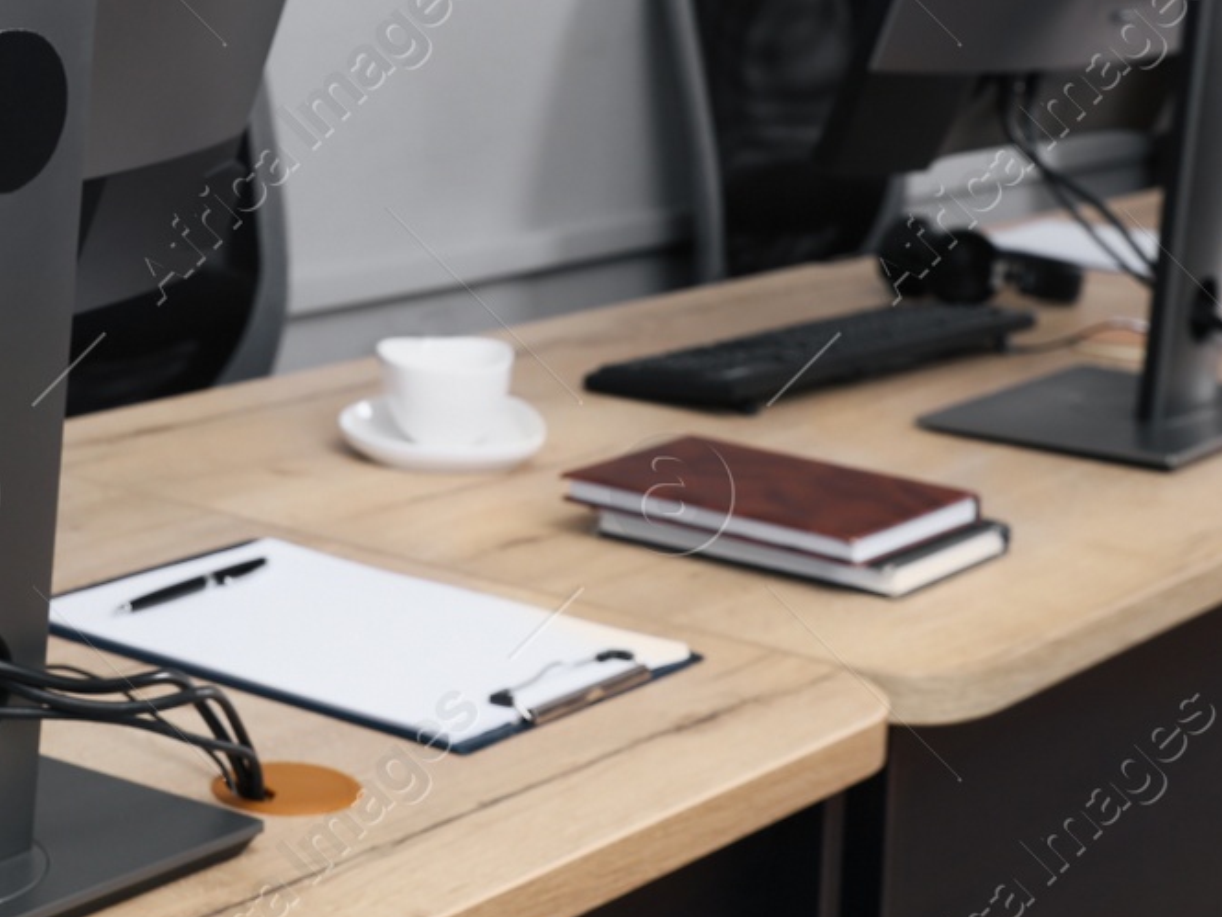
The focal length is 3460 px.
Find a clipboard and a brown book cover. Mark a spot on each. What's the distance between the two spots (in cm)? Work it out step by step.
Clipboard: at (368, 645), depth ~ 139.4 cm
Brown book cover: at (774, 498), depth ~ 154.7 cm
Offset in the image plane ~ 18.9 cm
Depth offset = 154.7 - 139.4 = 15.3 cm
Straight-line distance = sqrt(offset in the image plane**2 + depth offset**2) = sqrt(18.9**2 + 15.3**2) = 24.3 cm
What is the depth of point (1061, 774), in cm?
151.0
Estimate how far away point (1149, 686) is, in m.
1.58
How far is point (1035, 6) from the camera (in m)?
1.85
